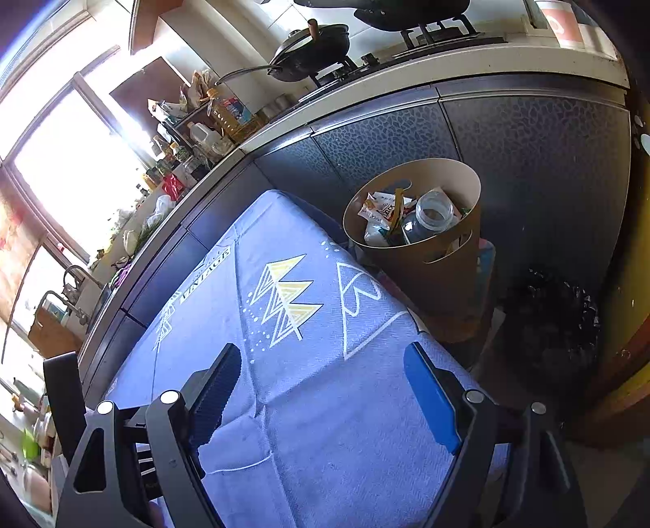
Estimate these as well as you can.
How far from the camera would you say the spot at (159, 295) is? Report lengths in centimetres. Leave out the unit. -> 77
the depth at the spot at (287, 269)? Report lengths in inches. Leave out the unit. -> 12
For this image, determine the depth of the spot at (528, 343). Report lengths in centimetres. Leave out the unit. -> 43
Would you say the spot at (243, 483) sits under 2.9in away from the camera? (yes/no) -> No.
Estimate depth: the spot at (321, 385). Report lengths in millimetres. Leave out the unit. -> 192
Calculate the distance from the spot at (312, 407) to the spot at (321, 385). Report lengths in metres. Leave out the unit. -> 0.02
